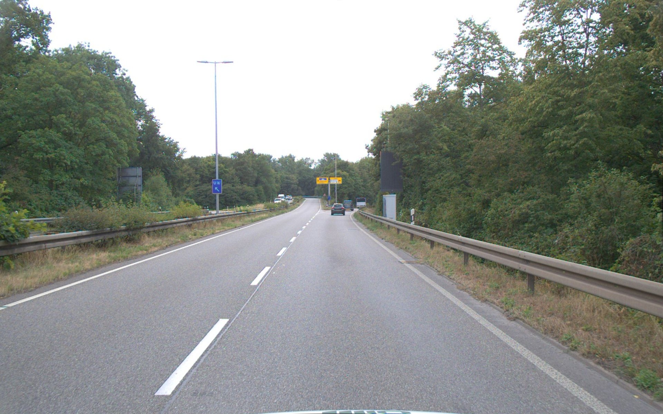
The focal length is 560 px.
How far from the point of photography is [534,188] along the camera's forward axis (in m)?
21.8

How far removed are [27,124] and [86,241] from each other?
3993 centimetres

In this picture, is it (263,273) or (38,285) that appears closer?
(38,285)

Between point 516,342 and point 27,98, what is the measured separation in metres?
49.9

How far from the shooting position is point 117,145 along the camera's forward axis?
162 feet

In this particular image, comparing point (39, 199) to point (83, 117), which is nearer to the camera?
point (39, 199)

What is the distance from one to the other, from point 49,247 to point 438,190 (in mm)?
23713

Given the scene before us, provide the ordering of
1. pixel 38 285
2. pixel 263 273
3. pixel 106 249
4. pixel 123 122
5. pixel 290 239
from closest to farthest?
1. pixel 38 285
2. pixel 263 273
3. pixel 106 249
4. pixel 290 239
5. pixel 123 122

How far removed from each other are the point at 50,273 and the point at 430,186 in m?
25.8

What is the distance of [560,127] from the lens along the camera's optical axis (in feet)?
78.9

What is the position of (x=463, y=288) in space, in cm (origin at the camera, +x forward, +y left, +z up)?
(1006, -229, -146)

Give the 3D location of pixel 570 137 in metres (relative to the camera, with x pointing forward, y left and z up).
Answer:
(24.89, -10.44, 2.81)

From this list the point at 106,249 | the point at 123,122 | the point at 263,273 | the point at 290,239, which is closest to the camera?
the point at 263,273

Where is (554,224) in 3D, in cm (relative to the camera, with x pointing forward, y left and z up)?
(2253, -878, -78)

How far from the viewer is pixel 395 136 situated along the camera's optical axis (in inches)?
1517

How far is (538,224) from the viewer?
21.0 meters

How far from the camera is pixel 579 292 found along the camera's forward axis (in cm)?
773

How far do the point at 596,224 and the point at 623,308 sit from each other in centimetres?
1021

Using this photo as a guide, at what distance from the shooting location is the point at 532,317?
7.05 metres

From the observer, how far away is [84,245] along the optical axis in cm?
1462

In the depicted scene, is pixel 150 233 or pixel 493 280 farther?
pixel 150 233

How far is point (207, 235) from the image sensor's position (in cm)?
2461

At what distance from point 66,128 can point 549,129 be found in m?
40.4
